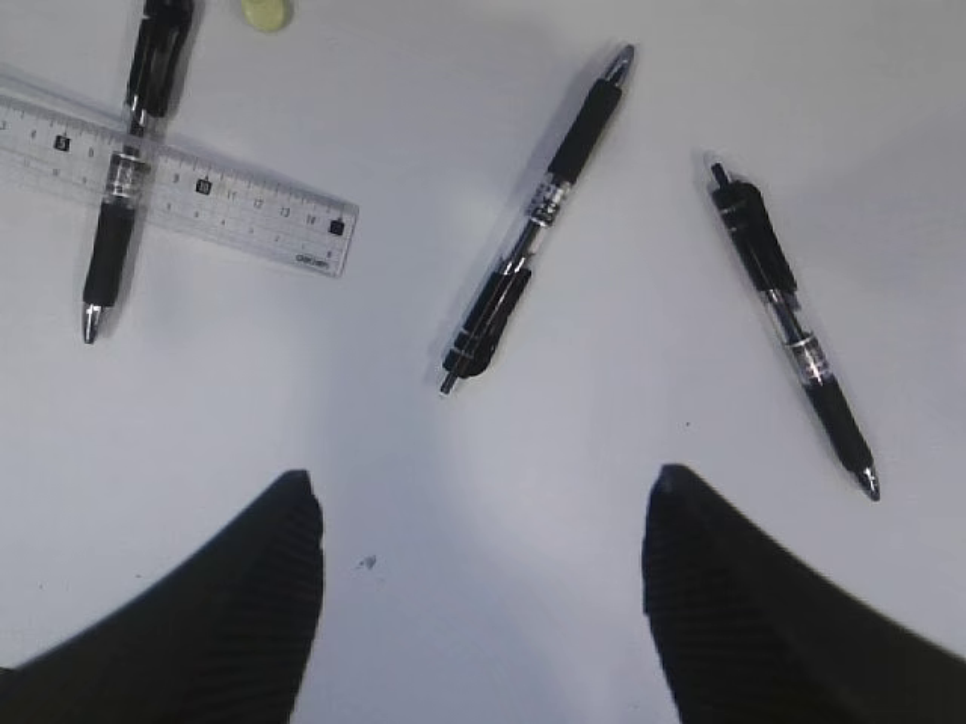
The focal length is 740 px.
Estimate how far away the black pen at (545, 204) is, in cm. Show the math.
Actual size ≈ 13.8 cm
Edges: (458, 379), (624, 47)
Size in pixels = √((624 - 458)² + (379 - 47)²) = 371 px
Depth = focal length · actual size / size in pixels = 740 · 13.8 / 371 = 27.5 cm
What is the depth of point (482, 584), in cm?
30.6
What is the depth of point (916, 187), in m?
0.285
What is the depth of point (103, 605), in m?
0.306
